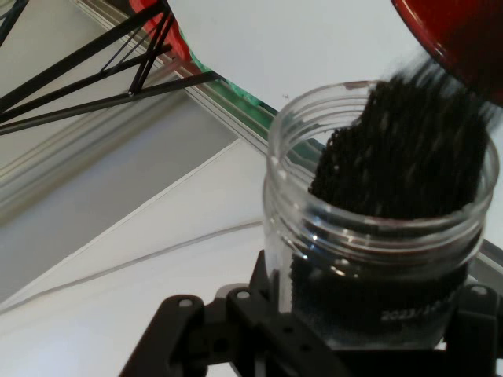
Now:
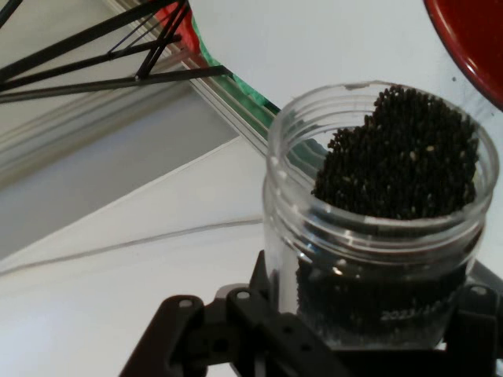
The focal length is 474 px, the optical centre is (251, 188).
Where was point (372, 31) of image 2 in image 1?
[350, 23]
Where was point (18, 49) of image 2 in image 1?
[14, 78]
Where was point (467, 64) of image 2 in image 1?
[437, 50]
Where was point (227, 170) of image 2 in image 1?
[230, 173]
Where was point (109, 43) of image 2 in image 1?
[101, 61]
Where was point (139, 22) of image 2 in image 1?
[129, 36]
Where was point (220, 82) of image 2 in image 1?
[214, 86]
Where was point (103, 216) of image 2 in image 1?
[114, 233]
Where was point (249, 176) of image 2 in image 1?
[253, 177]
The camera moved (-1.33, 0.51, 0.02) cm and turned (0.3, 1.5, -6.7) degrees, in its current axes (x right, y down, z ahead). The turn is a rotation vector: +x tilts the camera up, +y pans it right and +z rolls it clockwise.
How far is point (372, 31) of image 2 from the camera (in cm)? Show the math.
Same point in image 1: (350, 23)
Lens distortion: small
With the camera's turn undone = (350, 23) rotated by (-0.3, -1.5, 6.7) degrees = (355, 39)
Parallax in x = 355 - 372 = -17 px
Pixels from centre = 355 - 251 = 104 px
Depth = (focal length * move right - pixels from centre * move ahead) / parallax = (474 * (-1.33) - 104 * 0.02) / (-17) = (-630.42 - 2.08) / (-17) = -632.5 / (-17) = 37.2 cm
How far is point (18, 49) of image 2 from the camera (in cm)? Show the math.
Same point in image 1: (14, 78)
Lens distortion: small
With the camera's turn undone = (14, 78) rotated by (-0.3, -1.5, 6.7) degrees = (13, 51)
Parallax in x = 13 - 18 = -5 px, too small to triangulate
Estimated depth ~ 136.8 cm
